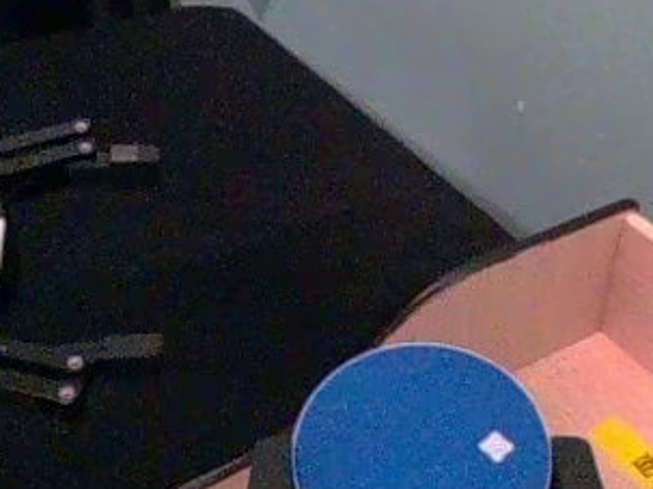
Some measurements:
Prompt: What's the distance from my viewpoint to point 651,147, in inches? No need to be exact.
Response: I'd estimate 15in.

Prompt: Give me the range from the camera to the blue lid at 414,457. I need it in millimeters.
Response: 155mm or so.

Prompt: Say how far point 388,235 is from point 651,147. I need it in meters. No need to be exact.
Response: I get 0.17m.

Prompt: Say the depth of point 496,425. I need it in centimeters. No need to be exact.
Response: Roughly 16cm.

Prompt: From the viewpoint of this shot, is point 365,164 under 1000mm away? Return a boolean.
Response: true

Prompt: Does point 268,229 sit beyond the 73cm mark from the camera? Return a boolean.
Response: false

